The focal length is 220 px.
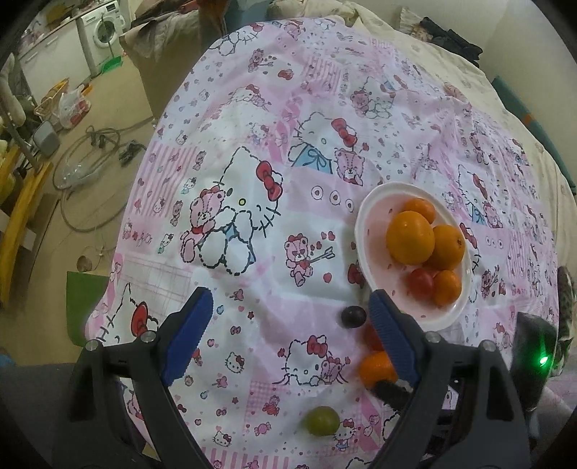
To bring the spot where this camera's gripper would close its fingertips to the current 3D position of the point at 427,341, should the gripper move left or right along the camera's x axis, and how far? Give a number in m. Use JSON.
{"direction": "right", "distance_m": 0.052}

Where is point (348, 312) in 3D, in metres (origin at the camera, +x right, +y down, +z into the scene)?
(0.057, 0.079, 0.202)

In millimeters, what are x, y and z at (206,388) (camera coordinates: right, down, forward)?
(-72, 136, 147)

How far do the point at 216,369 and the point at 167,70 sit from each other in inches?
30.28

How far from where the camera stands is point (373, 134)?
0.313 meters

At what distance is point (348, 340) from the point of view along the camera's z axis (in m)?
0.200

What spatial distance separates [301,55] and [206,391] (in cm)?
54.1

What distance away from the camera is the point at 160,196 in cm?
23.3

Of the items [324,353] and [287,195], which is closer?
[324,353]

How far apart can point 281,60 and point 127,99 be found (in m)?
1.366

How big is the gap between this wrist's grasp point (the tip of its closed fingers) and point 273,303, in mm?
69

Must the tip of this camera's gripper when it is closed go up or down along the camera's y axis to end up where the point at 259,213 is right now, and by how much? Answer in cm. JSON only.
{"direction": "up", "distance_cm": 5.2}

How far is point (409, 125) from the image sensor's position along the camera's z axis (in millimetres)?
350

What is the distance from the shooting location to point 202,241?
0.636 feet

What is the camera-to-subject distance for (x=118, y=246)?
217 millimetres

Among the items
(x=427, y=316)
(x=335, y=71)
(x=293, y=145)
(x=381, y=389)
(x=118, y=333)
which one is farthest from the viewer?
(x=335, y=71)

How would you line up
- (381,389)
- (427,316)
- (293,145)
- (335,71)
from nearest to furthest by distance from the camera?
(381,389)
(427,316)
(293,145)
(335,71)

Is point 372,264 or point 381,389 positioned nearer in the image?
point 381,389

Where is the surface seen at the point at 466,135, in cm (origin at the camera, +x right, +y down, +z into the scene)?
(42.2, -22.9, 37.0)

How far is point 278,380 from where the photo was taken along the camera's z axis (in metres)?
0.166

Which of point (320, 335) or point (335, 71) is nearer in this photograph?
point (320, 335)

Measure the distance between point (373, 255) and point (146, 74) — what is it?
0.850 meters

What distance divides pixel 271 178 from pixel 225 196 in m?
0.058

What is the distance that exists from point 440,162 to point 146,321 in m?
0.502

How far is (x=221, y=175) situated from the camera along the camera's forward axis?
0.227 metres

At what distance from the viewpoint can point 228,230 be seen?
0.197 m

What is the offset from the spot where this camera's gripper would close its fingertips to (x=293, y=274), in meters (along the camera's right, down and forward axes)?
(0.004, 0.006, 0.079)
